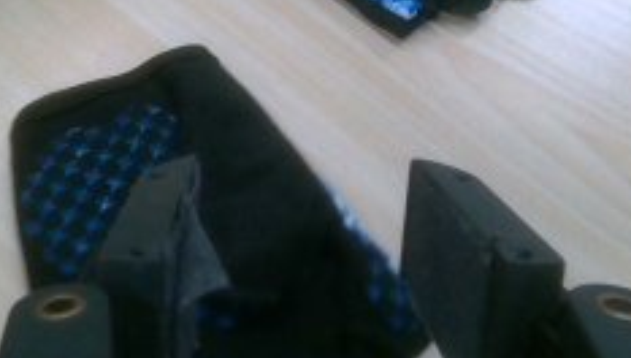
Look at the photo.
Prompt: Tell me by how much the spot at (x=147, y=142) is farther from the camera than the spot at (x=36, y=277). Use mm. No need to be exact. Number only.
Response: 23

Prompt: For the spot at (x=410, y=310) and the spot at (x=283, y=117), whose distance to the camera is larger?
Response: spot at (x=283, y=117)

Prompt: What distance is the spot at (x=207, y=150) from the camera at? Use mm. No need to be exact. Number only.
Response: 159

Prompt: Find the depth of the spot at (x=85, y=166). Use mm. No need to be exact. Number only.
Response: 154

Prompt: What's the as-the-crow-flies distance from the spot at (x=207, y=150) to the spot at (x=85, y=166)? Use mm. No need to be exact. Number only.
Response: 33

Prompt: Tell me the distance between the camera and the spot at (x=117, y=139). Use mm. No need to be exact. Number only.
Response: 160

